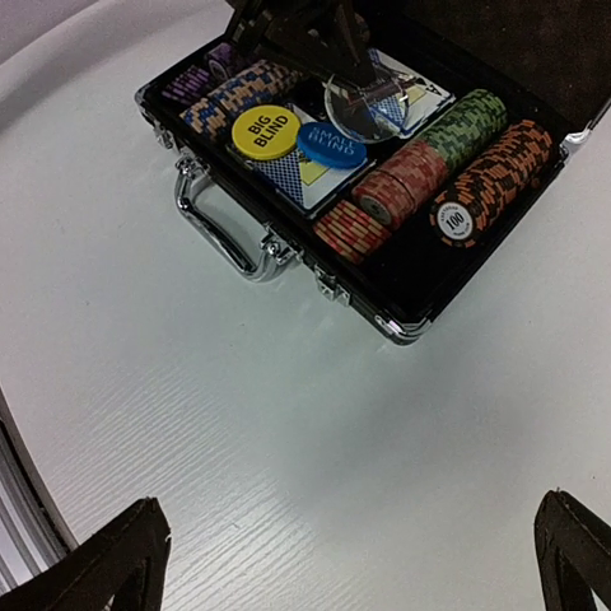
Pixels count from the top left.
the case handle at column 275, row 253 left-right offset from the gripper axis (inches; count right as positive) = -2
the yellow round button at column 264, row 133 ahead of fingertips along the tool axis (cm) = 26
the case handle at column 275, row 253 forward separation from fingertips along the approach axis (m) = 0.19
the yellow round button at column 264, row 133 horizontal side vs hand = left
